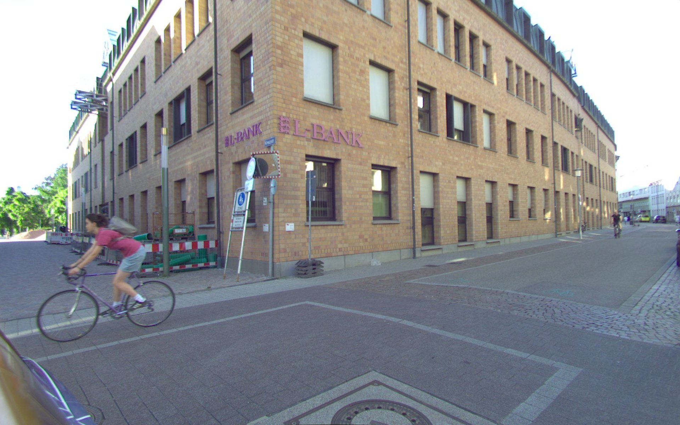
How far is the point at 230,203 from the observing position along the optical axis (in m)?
12.0

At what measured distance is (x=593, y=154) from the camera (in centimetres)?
4095

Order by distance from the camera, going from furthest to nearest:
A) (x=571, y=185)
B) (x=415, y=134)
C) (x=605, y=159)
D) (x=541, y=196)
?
(x=605, y=159)
(x=571, y=185)
(x=541, y=196)
(x=415, y=134)

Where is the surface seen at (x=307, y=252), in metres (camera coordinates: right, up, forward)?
(-0.80, -1.20, 10.60)

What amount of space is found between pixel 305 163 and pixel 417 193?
5813 mm

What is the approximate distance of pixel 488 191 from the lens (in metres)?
19.6

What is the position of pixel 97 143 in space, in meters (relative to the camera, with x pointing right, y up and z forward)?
(-21.43, 5.98, 31.92)

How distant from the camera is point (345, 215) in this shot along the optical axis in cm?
1174

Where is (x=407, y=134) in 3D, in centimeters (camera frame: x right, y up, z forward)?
(295, 300, 1427)

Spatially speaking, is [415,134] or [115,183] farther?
[115,183]

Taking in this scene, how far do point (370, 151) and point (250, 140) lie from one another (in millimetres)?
4310

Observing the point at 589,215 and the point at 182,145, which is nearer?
the point at 182,145

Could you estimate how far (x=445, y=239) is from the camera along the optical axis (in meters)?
15.9

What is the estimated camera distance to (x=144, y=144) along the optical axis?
830 inches

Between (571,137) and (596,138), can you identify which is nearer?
(571,137)

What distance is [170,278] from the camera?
10.8m

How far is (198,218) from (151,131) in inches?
319

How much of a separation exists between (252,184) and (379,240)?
17.8ft

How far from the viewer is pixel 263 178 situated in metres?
9.82

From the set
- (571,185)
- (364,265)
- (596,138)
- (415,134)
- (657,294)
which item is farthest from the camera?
(596,138)

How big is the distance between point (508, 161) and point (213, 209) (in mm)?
16680

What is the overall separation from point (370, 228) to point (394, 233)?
132 centimetres

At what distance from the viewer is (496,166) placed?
776 inches
